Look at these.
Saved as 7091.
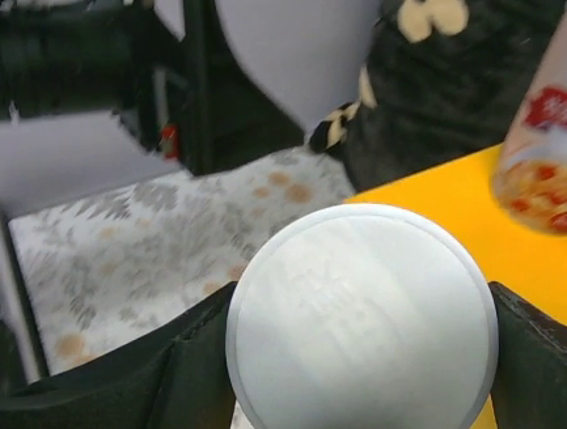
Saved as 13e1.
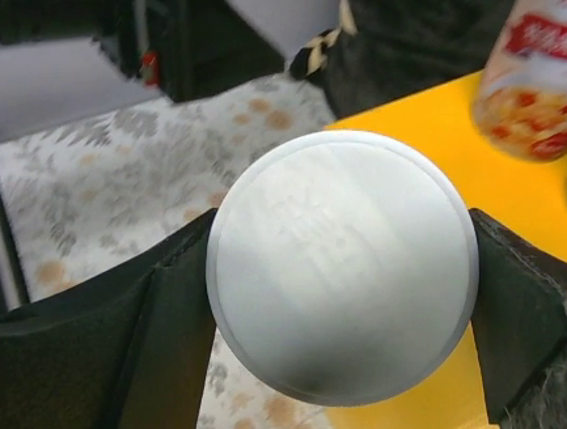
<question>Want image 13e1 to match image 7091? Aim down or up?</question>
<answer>up</answer>
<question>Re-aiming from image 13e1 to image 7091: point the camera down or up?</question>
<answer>up</answer>
